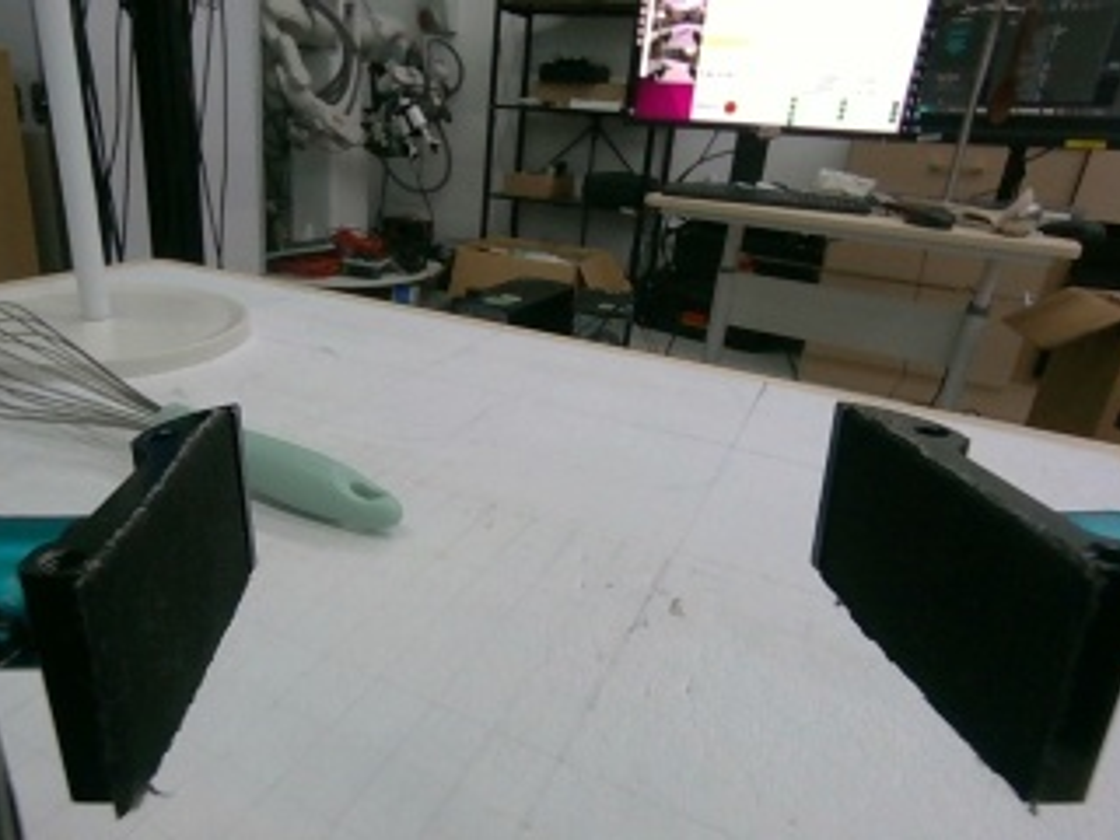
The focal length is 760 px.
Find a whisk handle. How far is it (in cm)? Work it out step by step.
Pixel: (299, 477)
Edge pixels: (311, 511), (328, 458)
Apparent span = sqrt((328 - 311)**2 + (511 - 458)**2) = 56 px
Actual span ~ 2.3 cm
Depth = focal length * actual span / apparent span = 760 * 2.3 / 56 = 31.2 cm
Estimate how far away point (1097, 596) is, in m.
0.065
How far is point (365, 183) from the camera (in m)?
3.221
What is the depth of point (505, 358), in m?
0.533
